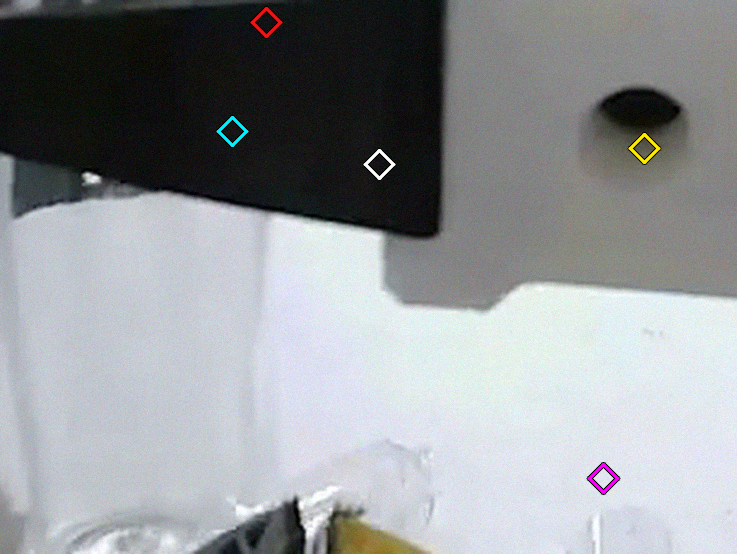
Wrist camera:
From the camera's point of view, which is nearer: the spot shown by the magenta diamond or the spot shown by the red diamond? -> the spot shown by the red diamond
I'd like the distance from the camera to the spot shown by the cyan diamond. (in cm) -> approx. 9.4 cm
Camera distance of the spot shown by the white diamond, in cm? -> approx. 9.1 cm
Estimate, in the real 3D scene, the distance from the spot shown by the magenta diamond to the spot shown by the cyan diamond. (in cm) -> approx. 35.9 cm
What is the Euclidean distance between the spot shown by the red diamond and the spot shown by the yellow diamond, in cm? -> approx. 3.2 cm
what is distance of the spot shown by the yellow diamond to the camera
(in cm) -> approx. 8.7 cm
